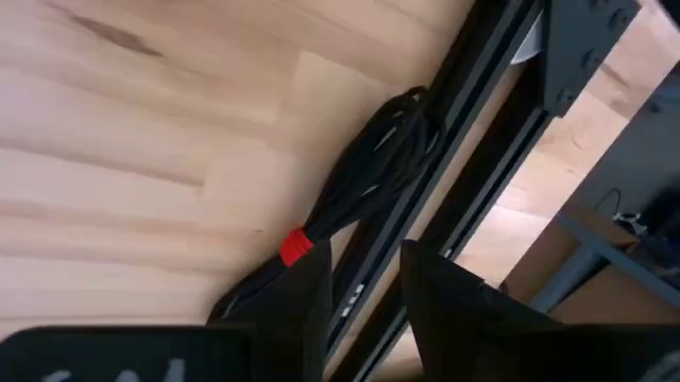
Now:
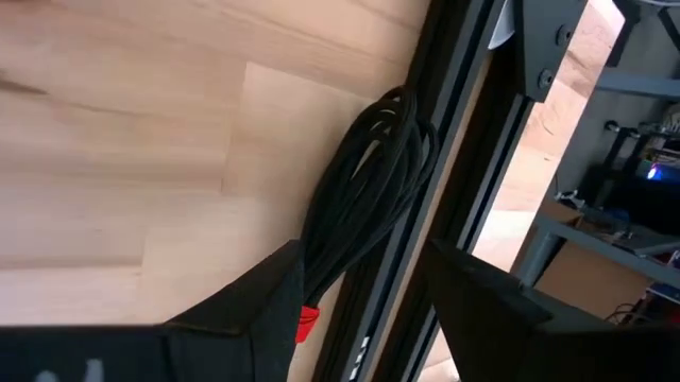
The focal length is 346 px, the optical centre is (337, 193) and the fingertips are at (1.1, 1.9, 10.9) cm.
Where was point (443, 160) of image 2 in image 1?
[452, 153]
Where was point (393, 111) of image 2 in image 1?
[410, 106]
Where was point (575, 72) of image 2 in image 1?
[617, 92]
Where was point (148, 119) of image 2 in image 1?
[225, 83]
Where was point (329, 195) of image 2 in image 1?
[350, 163]
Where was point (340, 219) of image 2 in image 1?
[354, 183]
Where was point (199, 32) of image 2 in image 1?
[270, 24]
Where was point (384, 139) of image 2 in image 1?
[399, 127]
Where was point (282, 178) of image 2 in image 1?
[315, 142]
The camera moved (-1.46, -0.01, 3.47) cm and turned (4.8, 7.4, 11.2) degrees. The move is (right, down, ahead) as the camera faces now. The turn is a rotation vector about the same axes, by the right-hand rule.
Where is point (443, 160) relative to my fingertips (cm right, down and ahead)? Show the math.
In image 1: (452, 153)
Lens distortion: small
With the camera's turn undone = (452, 153) rotated by (-4.8, -7.4, -11.2) degrees = (397, 166)
Parallax in x = 397 - 443 = -46 px
Pixels from centre = 397 - 337 = 60 px
Depth = (focal length * move right - pixels from centre * move ahead) / parallax = (346 * (-1.46) - 60 * 3.47) / (-46) = (-505.16 - 208.2) / (-46) = -713.36 / (-46) = 15.5 cm
Right of the camera = (x - centre x) * depth / focal length = (443 - 337) * 15.5 / 346 = 4.7 cm
Down from the camera = (y - centre y) * depth / focal length = (160 - 193) * 15.5 / 346 = -1.5 cm
From the fingertips = (right, down, depth) - fingertips = (4.7, -1.5, 15.5) - (1.1, 1.9, 10.9) = (3.6, -3.4, 4.6) cm
Between the fingers? no
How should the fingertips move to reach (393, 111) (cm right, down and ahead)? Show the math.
In image 1: (410, 106)
Lens distortion: small
With the camera's turn undone = (410, 106) rotated by (-4.8, -7.4, -11.2) degrees = (349, 129)
Parallax in x = 349 - 393 = -44 px
Pixels from centre = 349 - 337 = 12 px
Depth = (focal length * move right - pixels from centre * move ahead) / parallax = (346 * (-1.46) - 12 * 3.47) / (-44) = (-505.16 - 41.64) / (-44) = -546.8 / (-44) = 12.4 cm
Right of the camera = (x - centre x) * depth / focal length = (393 - 337) * 12.4 / 346 = 2.0 cm
Down from the camera = (y - centre y) * depth / focal length = (111 - 193) * 12.4 / 346 = -2.9 cm
From the fingertips = (right, down, depth) - fingertips = (2.0, -2.9, 12.4) - (1.1, 1.9, 10.9) = (0.9, -4.8, 1.5) cm
Between the fingers? no
